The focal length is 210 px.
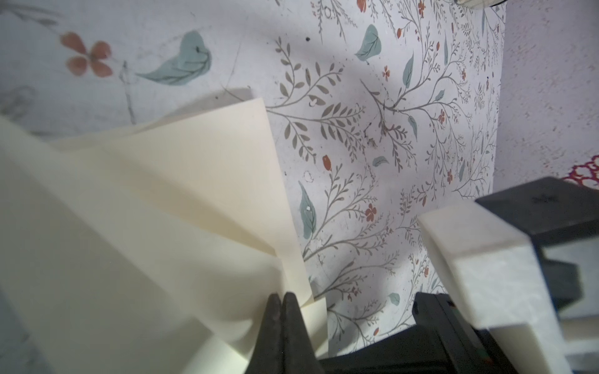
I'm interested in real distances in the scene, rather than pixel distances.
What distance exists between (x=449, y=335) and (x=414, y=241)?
0.386 feet

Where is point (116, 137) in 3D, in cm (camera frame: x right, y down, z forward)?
(-5.4, -1.4, 6.9)

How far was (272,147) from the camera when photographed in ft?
0.344

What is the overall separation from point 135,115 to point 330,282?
0.136m

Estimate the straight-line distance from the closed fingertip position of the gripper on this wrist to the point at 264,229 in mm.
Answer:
33

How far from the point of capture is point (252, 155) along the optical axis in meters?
0.097

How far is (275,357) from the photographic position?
0.208 ft

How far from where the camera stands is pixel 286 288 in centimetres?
11.5

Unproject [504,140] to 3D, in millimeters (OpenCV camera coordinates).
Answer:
(469, -88, 439)

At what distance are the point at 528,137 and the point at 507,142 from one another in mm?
29

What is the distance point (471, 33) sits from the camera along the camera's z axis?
0.923 feet

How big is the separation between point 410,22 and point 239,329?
24.9 cm

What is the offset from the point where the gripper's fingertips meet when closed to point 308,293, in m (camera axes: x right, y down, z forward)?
(0.016, 0.010, 0.032)

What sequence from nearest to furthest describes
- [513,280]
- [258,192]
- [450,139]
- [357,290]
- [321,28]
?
[513,280] < [258,192] < [321,28] < [357,290] < [450,139]

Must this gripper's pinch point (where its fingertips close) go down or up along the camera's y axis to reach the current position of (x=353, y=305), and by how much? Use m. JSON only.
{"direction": "down", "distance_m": 0.035}

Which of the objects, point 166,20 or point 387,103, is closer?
point 166,20

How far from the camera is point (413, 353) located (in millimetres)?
106

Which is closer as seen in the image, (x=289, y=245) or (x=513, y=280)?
(x=513, y=280)

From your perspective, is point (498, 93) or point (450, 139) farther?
point (498, 93)

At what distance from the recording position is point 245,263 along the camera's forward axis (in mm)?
98

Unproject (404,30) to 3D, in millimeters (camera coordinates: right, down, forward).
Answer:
(104, -122, 177)

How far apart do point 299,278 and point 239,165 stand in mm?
72

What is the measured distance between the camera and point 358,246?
0.157m

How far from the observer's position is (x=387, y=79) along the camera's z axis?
166 mm

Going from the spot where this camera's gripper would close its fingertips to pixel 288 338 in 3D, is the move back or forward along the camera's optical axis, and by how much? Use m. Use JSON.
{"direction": "back", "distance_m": 0.025}

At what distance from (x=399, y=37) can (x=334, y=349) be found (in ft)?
0.764

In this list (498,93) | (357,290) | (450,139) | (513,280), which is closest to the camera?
(513,280)
